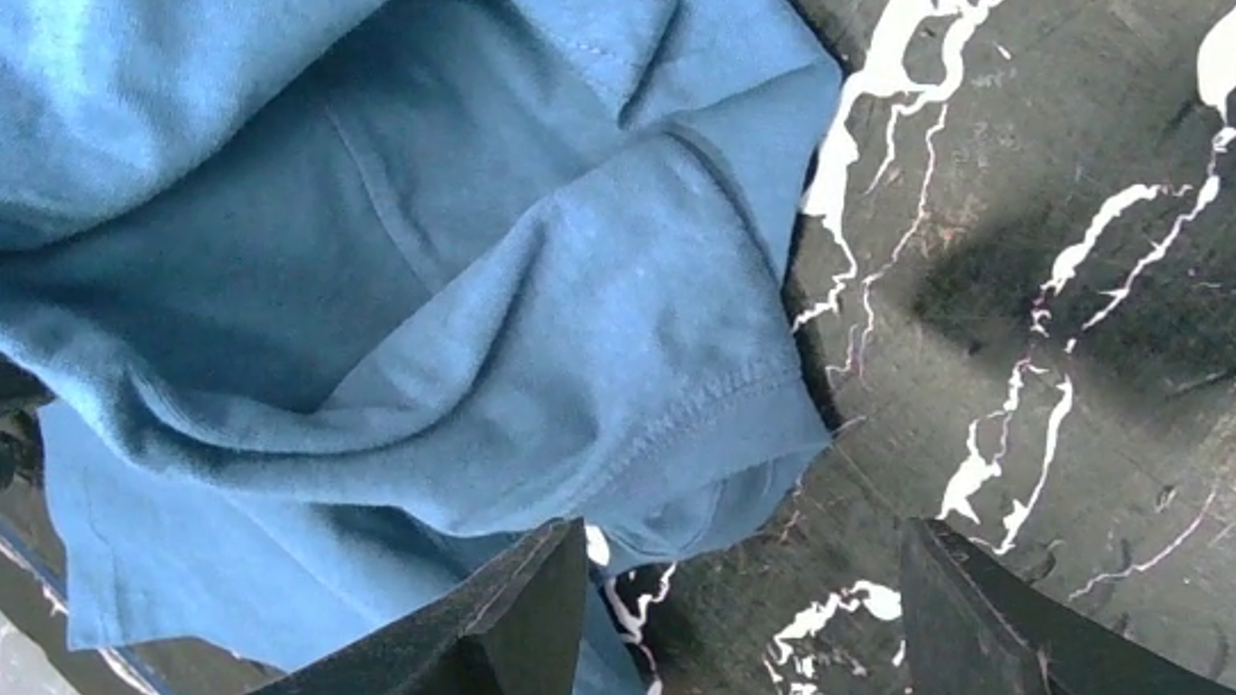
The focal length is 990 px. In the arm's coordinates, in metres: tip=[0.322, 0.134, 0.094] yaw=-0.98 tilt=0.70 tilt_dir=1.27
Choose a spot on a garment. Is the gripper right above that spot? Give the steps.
Garment: at (345, 174)
Spot straight below the gripper: (883, 383)
Gap right in the image ≈ -0.105 m
Gap up in the image ≈ 0.044 m
Image right, in the arm's axes = (cos(yaw), sin(yaw)) = (cos(-0.98), sin(-0.98)) = (0.557, -0.830)
Image up, in the arm's axes = (-sin(yaw), cos(yaw)) = (0.830, 0.557)
Move = gap right × image right + gap up × image up = -0.105 × (0.557, -0.830) + 0.044 × (0.830, 0.557) = (-0.022, 0.112) m
New position = tip + move = (0.322, 0.134) + (-0.022, 0.112) = (0.300, 0.246) m
Length of the move = √((-0.022)² + 0.112²) = 0.114 m
Lined up (within 0.02 m)? 0.114 ≥ 0.02, so no
